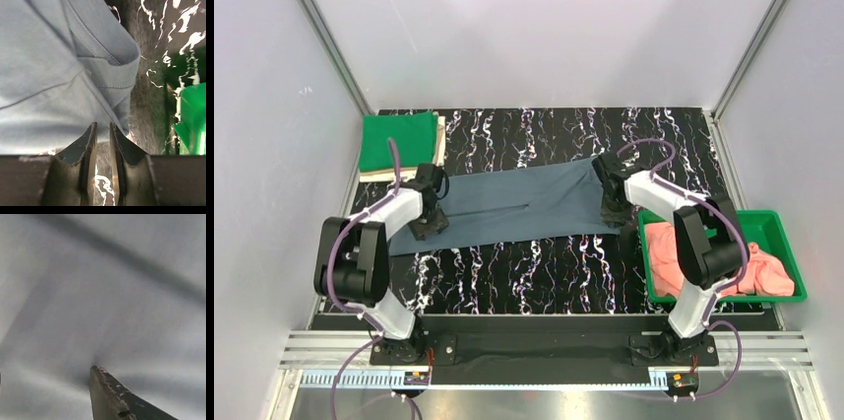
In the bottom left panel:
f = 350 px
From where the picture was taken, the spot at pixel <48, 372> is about 0.157 m away.
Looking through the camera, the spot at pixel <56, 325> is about 0.150 m away.
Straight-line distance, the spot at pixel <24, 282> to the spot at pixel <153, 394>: 0.079 m.
